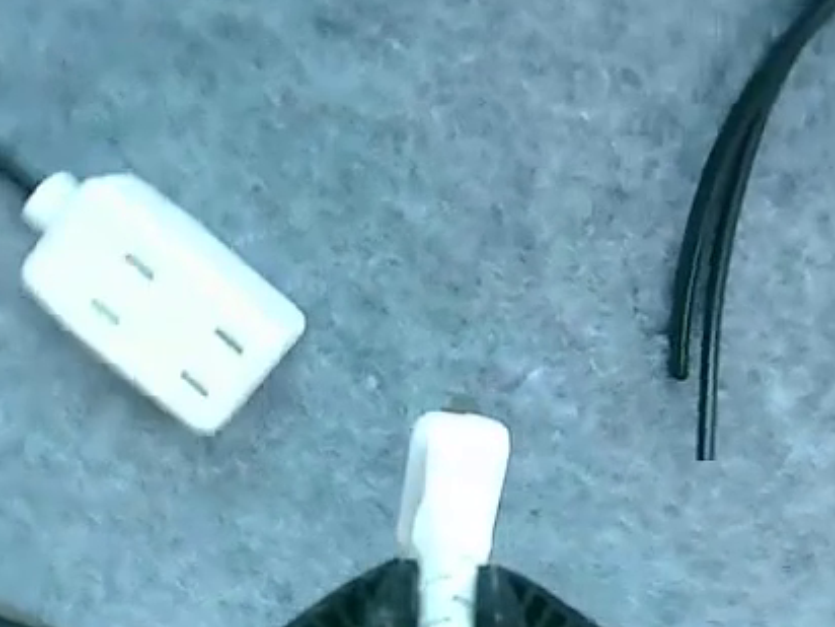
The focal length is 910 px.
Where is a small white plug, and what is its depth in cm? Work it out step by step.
Pixel: (140, 285)
Opposite edges: (35, 193), (258, 382)
Span in pixels = sqrt((258 - 35)**2 + (382 - 193)**2) = 292 px
Physical span ~ 5.7 cm
Depth = focal length * physical span / span in pixels = 910 * 5.7 / 292 = 17.8 cm
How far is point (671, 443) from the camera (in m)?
0.208
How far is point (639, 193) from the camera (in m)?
0.191
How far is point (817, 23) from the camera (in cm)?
17.7
